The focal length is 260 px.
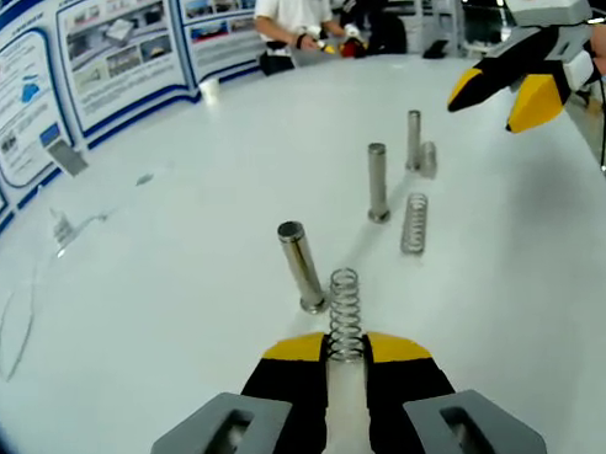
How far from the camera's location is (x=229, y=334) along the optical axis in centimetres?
14.2

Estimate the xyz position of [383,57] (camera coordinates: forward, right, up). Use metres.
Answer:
(1.228, 0.439, 0.986)

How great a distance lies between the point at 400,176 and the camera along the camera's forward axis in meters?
0.228

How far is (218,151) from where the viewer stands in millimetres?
380

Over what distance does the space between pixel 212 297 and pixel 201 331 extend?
0.088 feet

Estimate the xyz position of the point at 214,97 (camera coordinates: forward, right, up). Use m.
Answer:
(0.797, -0.321, 0.440)

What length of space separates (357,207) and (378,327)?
10.6 cm

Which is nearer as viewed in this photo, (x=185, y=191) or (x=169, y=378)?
(x=169, y=378)

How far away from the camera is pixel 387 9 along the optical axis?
1809 mm

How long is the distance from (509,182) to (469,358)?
0.588 feet

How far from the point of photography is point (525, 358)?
0.083 m

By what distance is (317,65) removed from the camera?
3.935 ft

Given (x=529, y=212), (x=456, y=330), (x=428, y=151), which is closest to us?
(x=456, y=330)

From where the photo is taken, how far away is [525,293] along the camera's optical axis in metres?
0.109

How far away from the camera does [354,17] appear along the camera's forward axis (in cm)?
178.2

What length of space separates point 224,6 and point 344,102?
2258mm

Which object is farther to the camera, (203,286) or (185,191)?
(185,191)

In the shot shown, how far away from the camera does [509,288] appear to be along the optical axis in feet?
0.381

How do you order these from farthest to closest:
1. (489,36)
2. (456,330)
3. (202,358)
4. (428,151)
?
1. (489,36)
2. (428,151)
3. (202,358)
4. (456,330)

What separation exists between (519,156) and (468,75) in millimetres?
134

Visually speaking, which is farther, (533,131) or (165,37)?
(165,37)

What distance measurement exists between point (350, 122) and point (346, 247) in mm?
259

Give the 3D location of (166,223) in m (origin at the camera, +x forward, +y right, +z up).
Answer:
(0.252, -0.146, 0.002)
